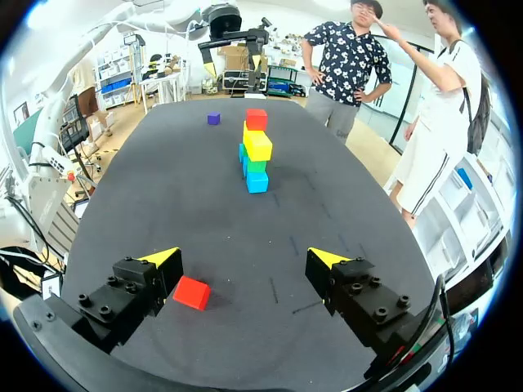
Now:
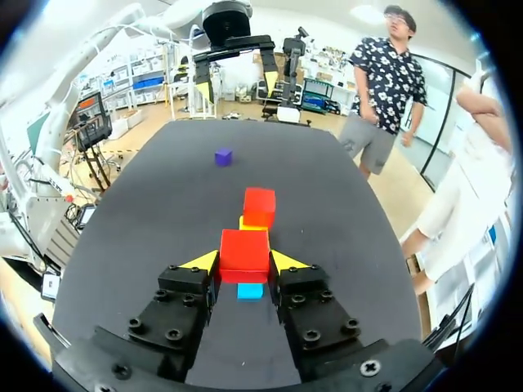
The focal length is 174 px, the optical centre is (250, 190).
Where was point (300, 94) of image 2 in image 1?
[265, 80]
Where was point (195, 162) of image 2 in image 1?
[191, 125]
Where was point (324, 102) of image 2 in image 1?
[288, 86]
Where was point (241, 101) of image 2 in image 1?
[208, 93]
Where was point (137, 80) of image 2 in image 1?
[105, 84]
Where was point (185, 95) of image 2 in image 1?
[155, 92]
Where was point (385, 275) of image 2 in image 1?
[357, 183]
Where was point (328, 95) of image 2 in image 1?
[293, 80]
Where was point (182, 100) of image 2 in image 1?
[151, 98]
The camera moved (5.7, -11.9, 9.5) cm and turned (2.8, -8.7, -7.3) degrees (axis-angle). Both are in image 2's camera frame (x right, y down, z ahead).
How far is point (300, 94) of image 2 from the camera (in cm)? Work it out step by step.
In image 1: (265, 80)
Lens distortion: too large to triangulate
Depth ≈ 307.0 cm
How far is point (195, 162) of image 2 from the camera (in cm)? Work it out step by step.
In image 1: (191, 125)
Lens distortion: too large to triangulate
Depth ≈ 41.6 cm
